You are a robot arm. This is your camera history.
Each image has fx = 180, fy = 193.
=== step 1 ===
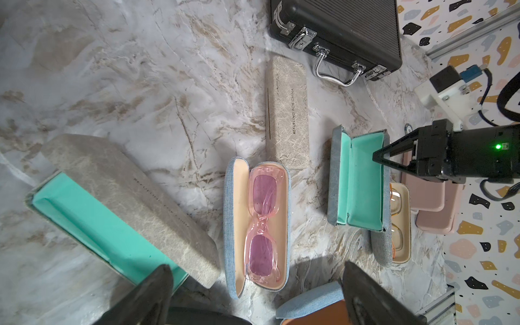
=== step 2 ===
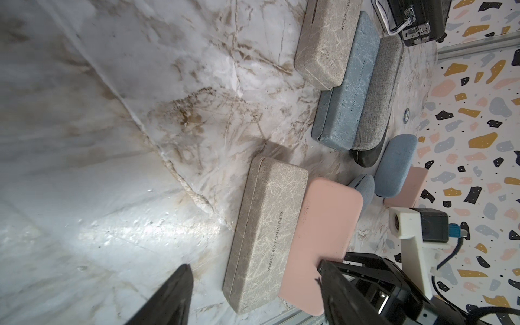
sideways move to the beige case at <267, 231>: 0.011 m to the right
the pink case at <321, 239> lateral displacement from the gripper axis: 0.082 m to the right
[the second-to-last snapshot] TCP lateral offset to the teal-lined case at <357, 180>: 0.186 m to the right
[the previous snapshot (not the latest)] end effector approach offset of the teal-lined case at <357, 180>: 0.230 m
